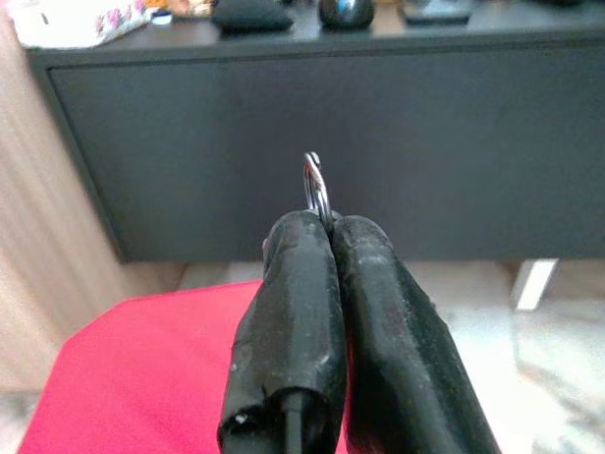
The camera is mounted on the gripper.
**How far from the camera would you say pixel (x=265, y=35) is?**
The camera is 478 millimetres from pixel (x=265, y=35).

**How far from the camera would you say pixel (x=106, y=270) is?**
The camera is 639 millimetres from pixel (x=106, y=270).

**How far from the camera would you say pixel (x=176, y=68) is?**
The camera is 478 millimetres from pixel (x=176, y=68).

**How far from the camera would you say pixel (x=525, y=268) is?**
The camera is 818 millimetres from pixel (x=525, y=268).

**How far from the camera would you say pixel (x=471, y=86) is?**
The camera is 465 millimetres from pixel (x=471, y=86).

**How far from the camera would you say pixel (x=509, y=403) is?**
The camera is 693 millimetres from pixel (x=509, y=403).

